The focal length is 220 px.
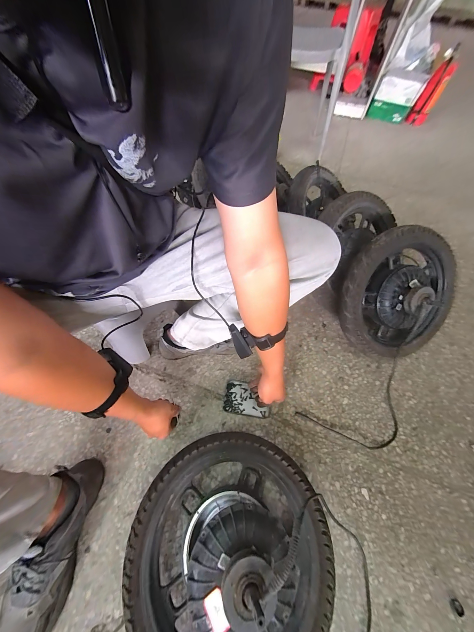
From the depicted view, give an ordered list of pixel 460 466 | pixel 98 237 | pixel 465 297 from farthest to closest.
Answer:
pixel 465 297
pixel 460 466
pixel 98 237

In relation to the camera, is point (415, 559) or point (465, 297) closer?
point (415, 559)

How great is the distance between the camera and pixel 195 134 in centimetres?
21.0

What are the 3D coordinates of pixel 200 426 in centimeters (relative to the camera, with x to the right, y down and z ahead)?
(-9.9, 29.7, 59.7)

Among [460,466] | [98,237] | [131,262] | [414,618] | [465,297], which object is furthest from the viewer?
[465,297]

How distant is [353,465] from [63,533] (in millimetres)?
636

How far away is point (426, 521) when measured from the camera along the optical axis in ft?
1.679

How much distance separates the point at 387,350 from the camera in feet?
2.116

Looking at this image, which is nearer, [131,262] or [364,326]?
[131,262]

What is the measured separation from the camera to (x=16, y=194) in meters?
0.166

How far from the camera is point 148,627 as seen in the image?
35.5 centimetres

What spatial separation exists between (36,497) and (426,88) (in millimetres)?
2808

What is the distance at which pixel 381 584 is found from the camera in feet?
1.502

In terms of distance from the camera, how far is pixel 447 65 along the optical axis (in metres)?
1.483

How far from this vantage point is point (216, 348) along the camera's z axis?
650mm

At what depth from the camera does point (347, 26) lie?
0.932 metres

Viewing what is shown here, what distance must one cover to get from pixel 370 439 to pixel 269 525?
0.366 metres

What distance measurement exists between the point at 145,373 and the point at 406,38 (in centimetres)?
246.2

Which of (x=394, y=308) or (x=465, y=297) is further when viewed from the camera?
(x=465, y=297)

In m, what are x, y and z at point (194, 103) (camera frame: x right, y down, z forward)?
(-0.036, -0.179, 0.187)

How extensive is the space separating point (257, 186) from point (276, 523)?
0.536 metres

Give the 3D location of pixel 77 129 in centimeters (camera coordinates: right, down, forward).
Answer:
(-12.7, -14.8, 17.7)

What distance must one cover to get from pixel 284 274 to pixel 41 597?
0.703 metres
